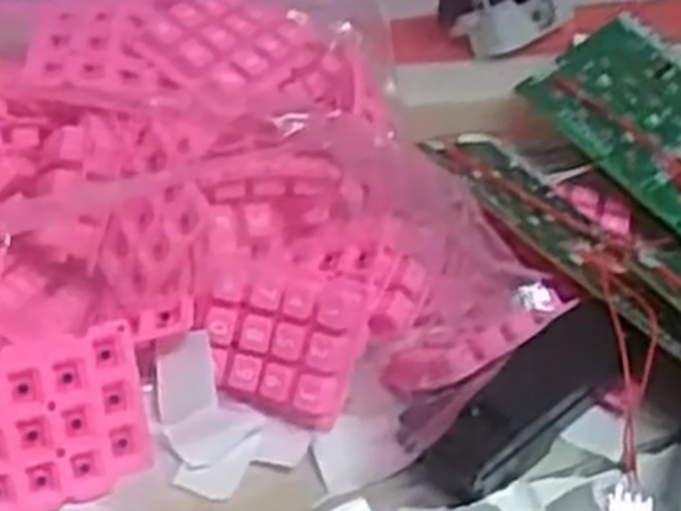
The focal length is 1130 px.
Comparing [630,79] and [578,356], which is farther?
[630,79]

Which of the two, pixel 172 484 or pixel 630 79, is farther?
pixel 630 79

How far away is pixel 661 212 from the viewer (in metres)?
0.466

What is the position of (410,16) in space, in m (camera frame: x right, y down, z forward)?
(0.033, -0.115, 0.543)

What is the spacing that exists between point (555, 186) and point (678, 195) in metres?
0.051

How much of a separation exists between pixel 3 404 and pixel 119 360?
0.041 m

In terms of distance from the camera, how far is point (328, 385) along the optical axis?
381 millimetres

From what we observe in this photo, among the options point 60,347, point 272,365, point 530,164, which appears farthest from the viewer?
point 530,164

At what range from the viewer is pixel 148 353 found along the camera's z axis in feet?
1.304

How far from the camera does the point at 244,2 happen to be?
444 millimetres

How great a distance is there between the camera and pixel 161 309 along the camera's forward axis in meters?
0.384

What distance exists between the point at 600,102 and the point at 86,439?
0.277 metres

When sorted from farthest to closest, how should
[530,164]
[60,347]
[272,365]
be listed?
[530,164]
[272,365]
[60,347]

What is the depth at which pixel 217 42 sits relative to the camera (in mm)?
421

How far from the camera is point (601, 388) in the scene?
1.329 feet

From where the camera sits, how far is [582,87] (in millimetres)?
507

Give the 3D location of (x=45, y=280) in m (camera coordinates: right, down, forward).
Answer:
(-0.102, 0.009, 0.386)

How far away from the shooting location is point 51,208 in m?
0.379

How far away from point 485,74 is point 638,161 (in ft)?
0.286

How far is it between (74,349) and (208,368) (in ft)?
0.181

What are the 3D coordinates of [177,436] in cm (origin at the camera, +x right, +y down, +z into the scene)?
(-5.5, 6.1, 38.0)

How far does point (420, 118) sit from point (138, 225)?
0.167m

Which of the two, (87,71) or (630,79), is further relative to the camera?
(630,79)
